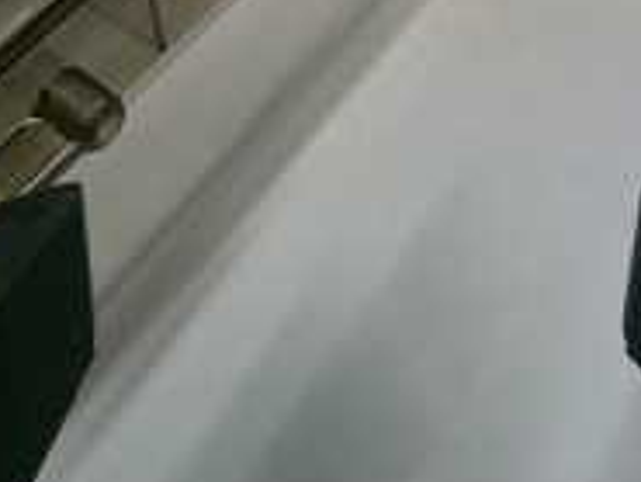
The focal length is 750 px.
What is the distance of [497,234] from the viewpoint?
0.161 m

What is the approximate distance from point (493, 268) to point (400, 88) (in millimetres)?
49

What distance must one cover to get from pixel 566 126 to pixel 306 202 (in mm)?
63

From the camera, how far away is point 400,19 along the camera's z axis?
18.6cm

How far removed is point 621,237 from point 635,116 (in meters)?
0.032

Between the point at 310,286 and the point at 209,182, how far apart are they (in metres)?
0.033

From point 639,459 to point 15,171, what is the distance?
0.391 ft

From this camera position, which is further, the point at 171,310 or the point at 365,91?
the point at 365,91

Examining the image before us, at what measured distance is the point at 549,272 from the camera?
0.157 metres

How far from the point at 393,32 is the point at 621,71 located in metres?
0.056

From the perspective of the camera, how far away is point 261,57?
0.181 metres

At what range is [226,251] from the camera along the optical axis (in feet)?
0.521

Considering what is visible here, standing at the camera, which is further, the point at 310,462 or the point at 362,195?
the point at 362,195

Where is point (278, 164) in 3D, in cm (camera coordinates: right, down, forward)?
(-0.9, -1.7, 16.8)

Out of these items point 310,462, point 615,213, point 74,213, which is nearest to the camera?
point 74,213

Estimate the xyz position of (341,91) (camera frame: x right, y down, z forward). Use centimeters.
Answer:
(0.5, -3.5, 17.6)

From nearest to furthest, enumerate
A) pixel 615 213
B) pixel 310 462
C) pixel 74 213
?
pixel 74 213 < pixel 310 462 < pixel 615 213

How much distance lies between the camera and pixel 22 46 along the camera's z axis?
0.104 m

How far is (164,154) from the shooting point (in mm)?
169

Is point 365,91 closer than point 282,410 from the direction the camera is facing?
No

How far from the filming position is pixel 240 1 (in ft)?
0.618

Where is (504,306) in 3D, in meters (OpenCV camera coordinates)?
(0.037, 0.013, 0.154)

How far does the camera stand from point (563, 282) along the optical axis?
0.156 meters
